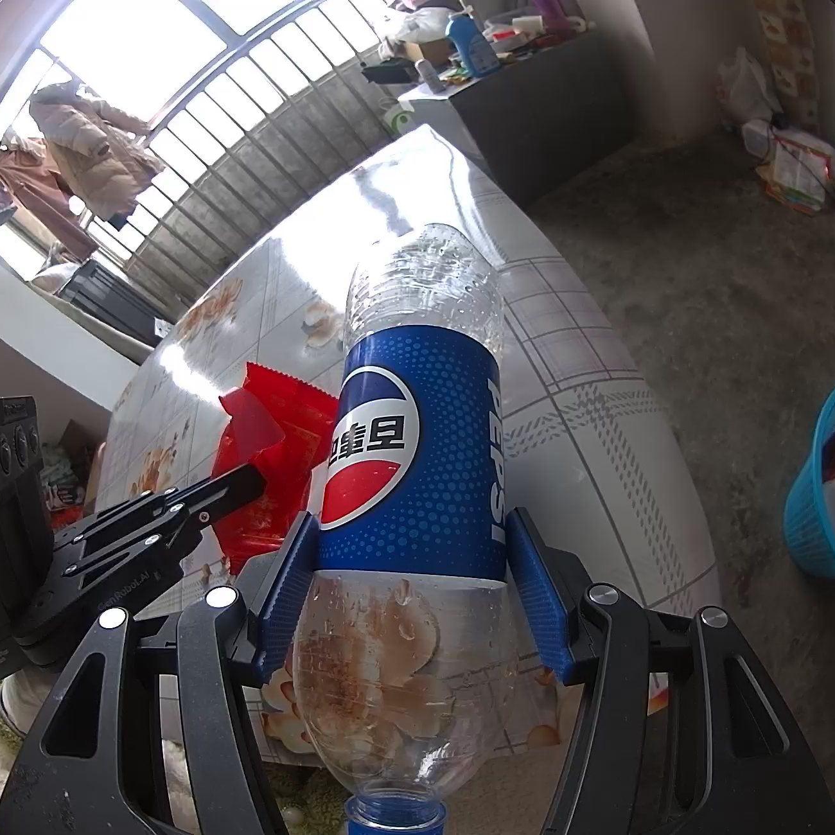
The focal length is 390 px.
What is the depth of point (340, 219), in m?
0.372
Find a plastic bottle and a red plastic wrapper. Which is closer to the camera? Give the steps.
Plastic bottle: at (403, 639), depth ≈ 7.9 cm
Red plastic wrapper: at (278, 430), depth ≈ 18.4 cm
Depths: 7.9 < 18.4
Closer to the camera: plastic bottle
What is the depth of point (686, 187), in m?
0.701
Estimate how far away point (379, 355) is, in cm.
11.6
